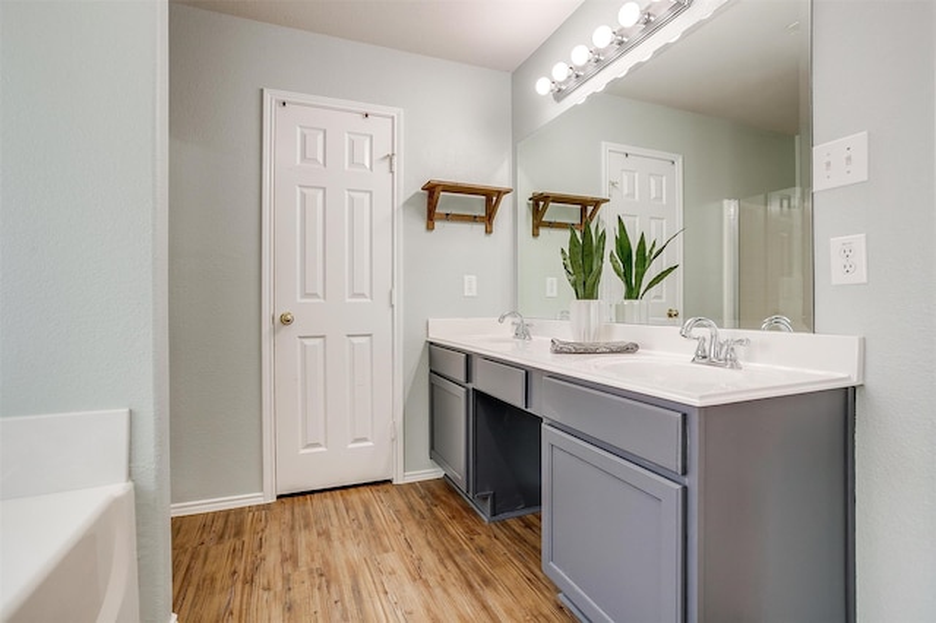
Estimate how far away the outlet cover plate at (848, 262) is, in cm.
116.8
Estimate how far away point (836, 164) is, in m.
1.19
